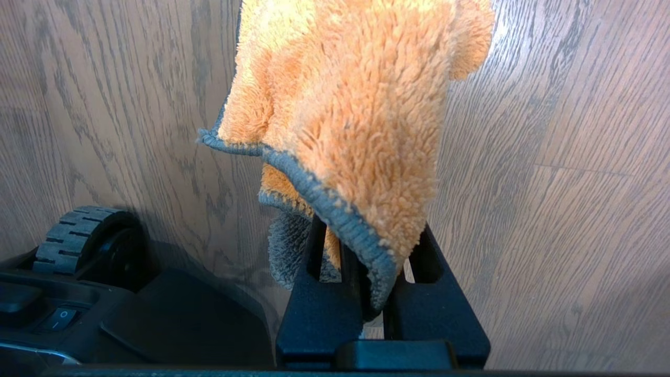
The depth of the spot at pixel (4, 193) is 0.50 m.
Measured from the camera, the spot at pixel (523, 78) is 0.36 m away.
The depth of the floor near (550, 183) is 0.41 m.
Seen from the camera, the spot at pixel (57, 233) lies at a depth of 0.40 m.
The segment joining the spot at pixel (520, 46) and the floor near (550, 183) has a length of 0.17 m.
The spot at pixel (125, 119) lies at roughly 0.43 m from the camera.
